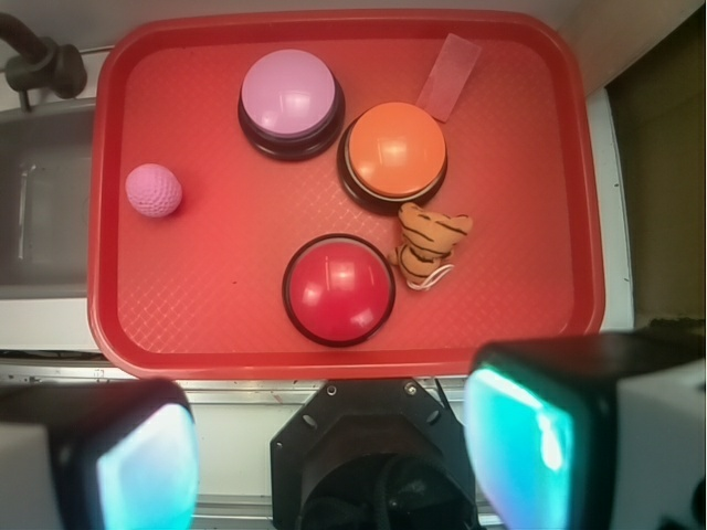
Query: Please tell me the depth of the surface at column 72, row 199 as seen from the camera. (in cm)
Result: 30.6 centimeters.
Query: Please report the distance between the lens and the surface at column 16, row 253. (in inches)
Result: 11.9 inches.
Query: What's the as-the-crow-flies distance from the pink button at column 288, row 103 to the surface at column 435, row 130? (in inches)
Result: 4.4 inches.
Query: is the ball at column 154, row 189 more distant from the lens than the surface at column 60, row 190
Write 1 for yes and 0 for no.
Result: 0
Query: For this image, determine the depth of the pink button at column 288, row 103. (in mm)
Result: 268 millimeters.
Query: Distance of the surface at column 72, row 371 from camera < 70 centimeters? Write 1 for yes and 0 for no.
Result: 1
